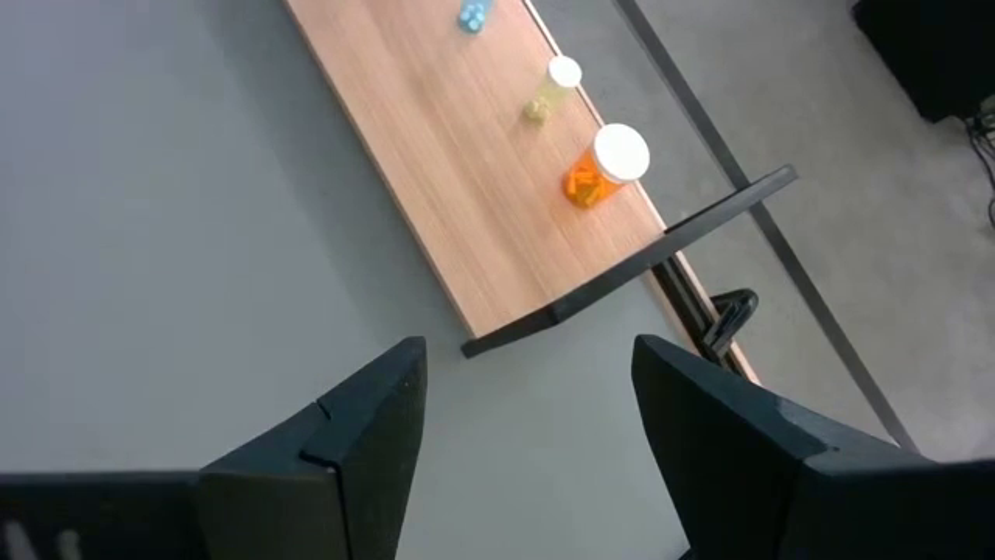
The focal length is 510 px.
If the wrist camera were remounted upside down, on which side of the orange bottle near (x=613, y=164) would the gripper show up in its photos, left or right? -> right
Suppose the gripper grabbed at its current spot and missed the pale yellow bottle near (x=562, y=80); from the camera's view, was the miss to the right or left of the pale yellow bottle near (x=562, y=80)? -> left
